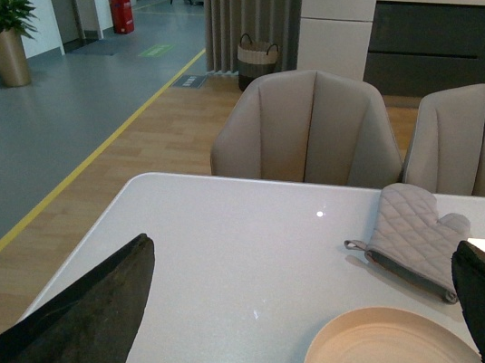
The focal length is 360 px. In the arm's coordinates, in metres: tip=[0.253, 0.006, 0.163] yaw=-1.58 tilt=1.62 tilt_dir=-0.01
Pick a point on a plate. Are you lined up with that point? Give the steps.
Plate: pixel (395, 349)
Where the gripper would land if lowered vertically: below the image
Gap right in the image ~ 0.158 m
Gap up in the image ~ 0.211 m
Image right, in the arm's axes = (cos(yaw), sin(yaw)) = (cos(-1.58), sin(-1.58)) = (-0.009, -1.000)
Image up, in the arm's axes = (-sin(yaw), cos(yaw)) = (1.000, -0.009)
Move = gap right * image right + gap up * image up = 0.158 * (-0.009, -1.000) + 0.211 * (1.000, -0.009) = (0.210, -0.160) m
Target = tip + move = (0.253, 0.006) + (0.210, -0.160) = (0.463, -0.154) m
Distance to move = sqrt(0.210**2 + (-0.160)**2) = 0.264 m
Lined up (within 0.02 m)? 0.264 >= 0.02, so no
